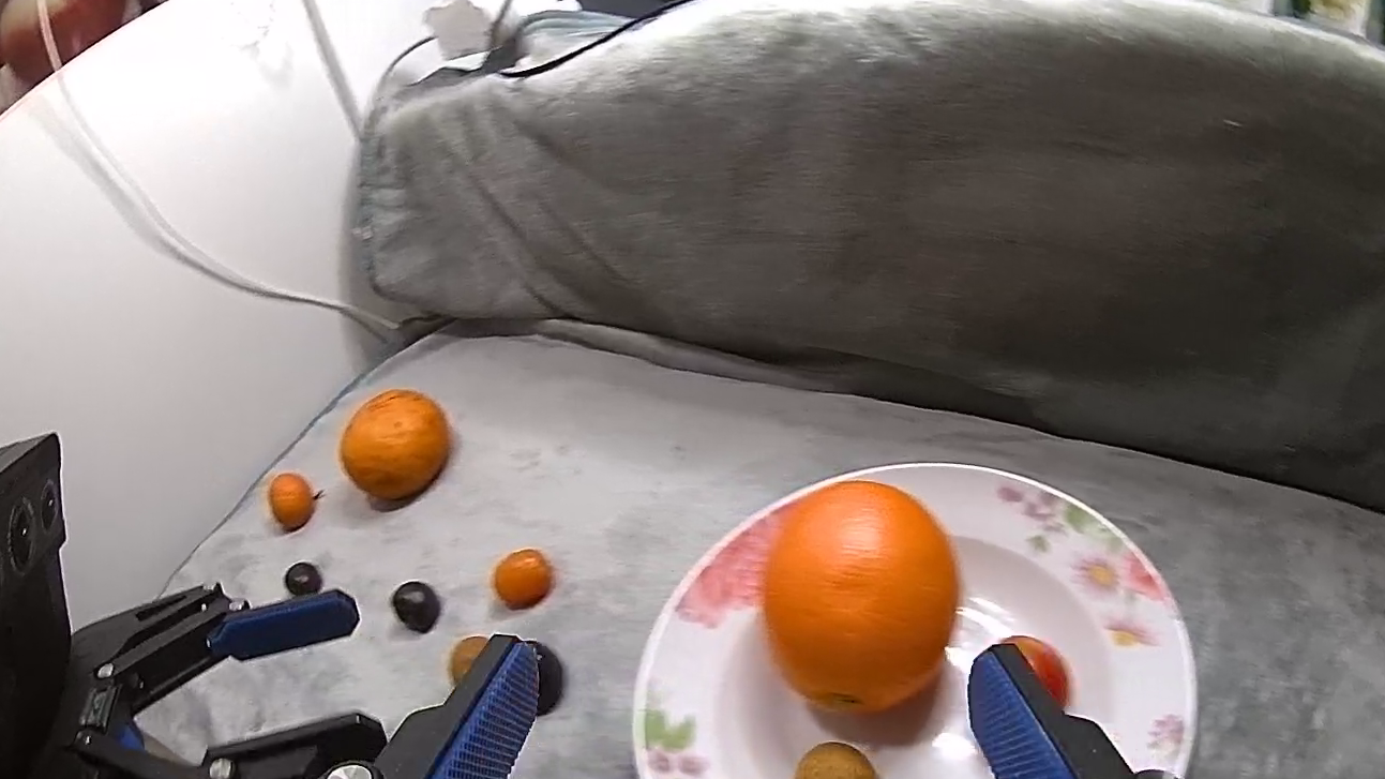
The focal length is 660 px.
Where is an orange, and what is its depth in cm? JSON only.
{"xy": [859, 583], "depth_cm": 18.2}
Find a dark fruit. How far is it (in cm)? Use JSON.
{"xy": [556, 685], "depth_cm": 24.4}
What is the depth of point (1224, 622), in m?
0.197
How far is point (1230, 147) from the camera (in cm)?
16.2
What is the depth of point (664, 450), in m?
0.341
